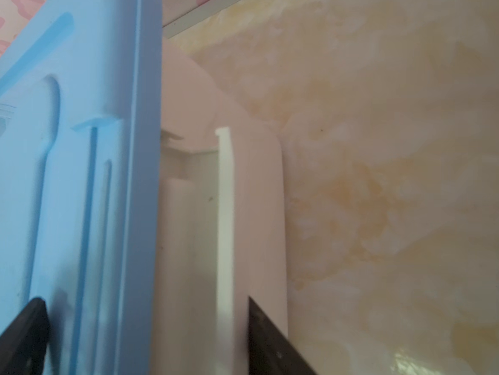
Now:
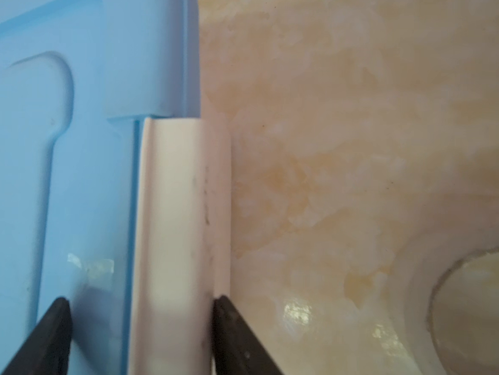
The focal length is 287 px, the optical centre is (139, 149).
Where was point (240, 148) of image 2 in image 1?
[295, 158]
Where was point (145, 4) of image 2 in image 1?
[100, 13]
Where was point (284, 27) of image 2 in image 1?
[342, 13]
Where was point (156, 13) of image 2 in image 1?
[108, 20]
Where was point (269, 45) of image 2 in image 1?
[323, 36]
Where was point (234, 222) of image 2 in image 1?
[291, 246]
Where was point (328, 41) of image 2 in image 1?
[401, 18]
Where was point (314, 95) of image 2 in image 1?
[386, 86]
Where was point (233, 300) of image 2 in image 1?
[295, 341]
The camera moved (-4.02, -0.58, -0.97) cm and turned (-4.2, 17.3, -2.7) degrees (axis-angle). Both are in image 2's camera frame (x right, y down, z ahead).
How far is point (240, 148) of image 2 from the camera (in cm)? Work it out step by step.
Match in image 1: (295, 158)
Lens distortion: small
Corrected for the turn = (295, 158) rotated by (4.2, -17.3, 2.7) degrees = (196, 142)
Disparity in x = 196 - 240 = -44 px
Pixels from centre = 196 - 139 = 57 px
Depth = (focal length * move right - pixels from centre * move ahead) / disparity = (287 * (-4.02) - 57 * (-0.97)) / (-44) = (-1153.74 - (-55.29)) / (-44) = -1098.45 / (-44) = 25.0 cm
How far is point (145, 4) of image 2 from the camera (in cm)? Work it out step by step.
Match in image 1: (100, 13)
Lens distortion: small, but non-square pixels can throw off triangulation
Depth ≈ 9.4 cm
